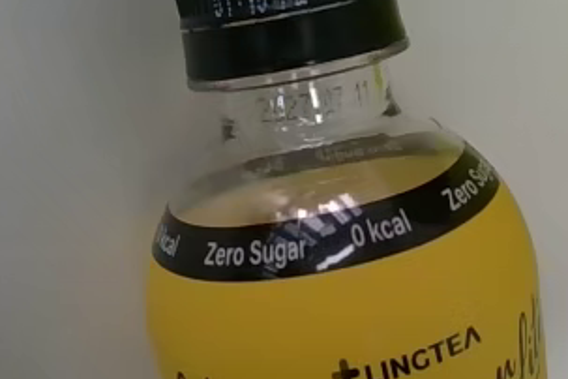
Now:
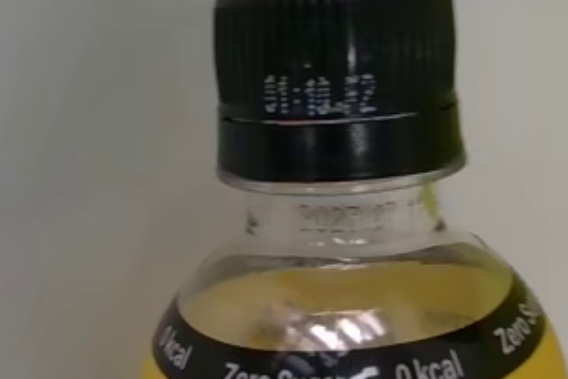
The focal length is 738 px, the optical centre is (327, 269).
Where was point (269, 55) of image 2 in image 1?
moved
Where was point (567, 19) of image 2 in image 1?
out of view
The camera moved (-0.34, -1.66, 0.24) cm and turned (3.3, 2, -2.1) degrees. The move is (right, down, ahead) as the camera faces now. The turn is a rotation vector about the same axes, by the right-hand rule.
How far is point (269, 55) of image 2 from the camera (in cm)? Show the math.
Match in image 1: it moved, so can't triangulate
Depth ≈ 9.1 cm
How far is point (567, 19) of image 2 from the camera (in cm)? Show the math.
Match in image 1: out of view, so can't triangulate
Depth ≈ 18.8 cm
